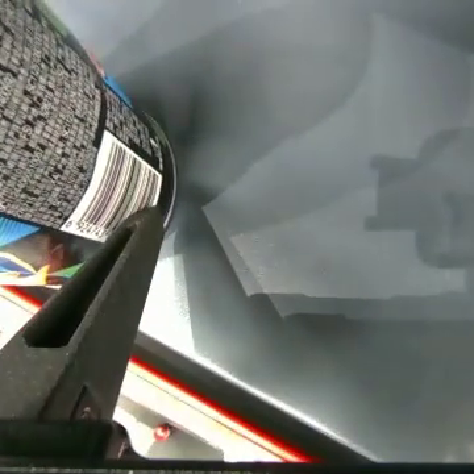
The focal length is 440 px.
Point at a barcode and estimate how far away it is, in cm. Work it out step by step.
Location: (124, 190)
Endpoints: (99, 238), (136, 154)
Size in pixels = √((136 - 99)² + (238 - 154)²) = 92 px
True size ≈ 2.6 cm
Distance = focal length · true size / size in pixels = 440 · 2.6 / 92 = 12.4 cm
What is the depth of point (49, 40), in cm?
8.9
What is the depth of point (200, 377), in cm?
14.2
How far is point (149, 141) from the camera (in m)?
0.13
